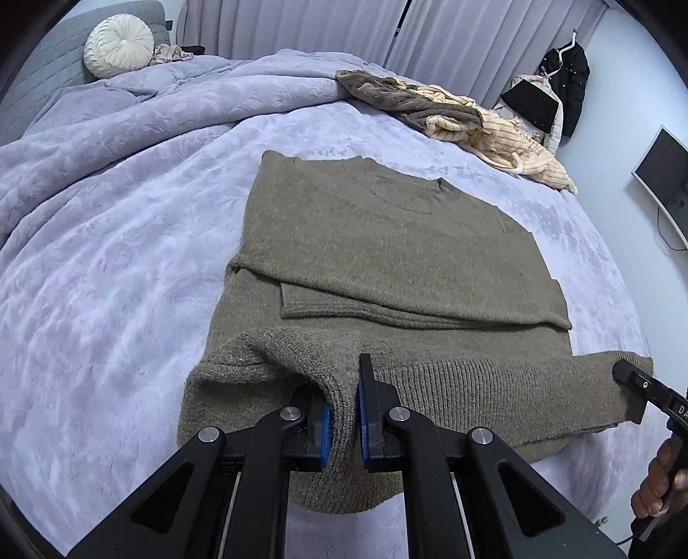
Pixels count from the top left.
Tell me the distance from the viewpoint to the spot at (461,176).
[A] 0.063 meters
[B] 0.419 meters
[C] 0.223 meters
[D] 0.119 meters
B

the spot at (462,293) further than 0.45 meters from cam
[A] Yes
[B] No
B

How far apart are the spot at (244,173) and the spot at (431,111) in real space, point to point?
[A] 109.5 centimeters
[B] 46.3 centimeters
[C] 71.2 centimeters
B

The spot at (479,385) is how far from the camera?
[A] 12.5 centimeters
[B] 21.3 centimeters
A

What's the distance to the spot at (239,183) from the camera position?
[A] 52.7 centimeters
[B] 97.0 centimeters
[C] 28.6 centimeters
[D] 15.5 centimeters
C

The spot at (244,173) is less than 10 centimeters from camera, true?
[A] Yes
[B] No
B

